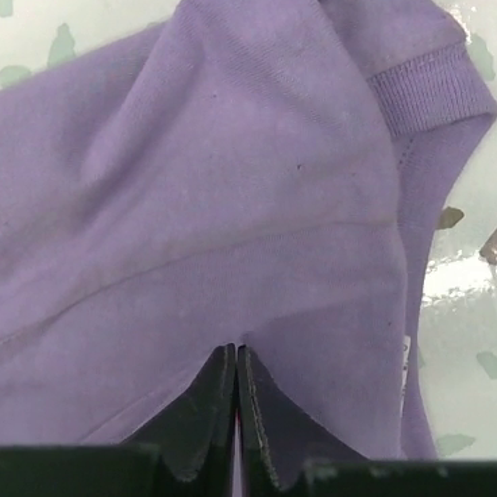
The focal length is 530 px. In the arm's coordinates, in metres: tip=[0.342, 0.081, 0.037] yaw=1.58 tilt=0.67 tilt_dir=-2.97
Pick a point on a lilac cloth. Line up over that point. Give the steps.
Lilac cloth: pixel (27, 266)
Spot straight below the gripper: (242, 342)
Error right in the picture ≈ -0.067 m
Error up in the picture ≈ 0.023 m
Picture right, in the arm's axes = (cos(yaw), sin(yaw)) = (cos(1.58), sin(1.58)) = (-0.009, 1.000)
Picture up, in the arm's axes = (-sin(yaw), cos(yaw)) = (-1.000, -0.009)
Move = error right * picture right + error up * picture up = -0.067 * (-0.009, 1.000) + 0.023 * (-1.000, -0.009) = (-0.022, -0.067) m
Target = tip + move = (0.342, 0.081) + (-0.022, -0.067) = (0.320, 0.014) m
Distance to move = sqrt((-0.022)^2 + (-0.067)^2) = 0.071 m
Already lined up (within 0.02 m)? 0.071 >= 0.02, so no
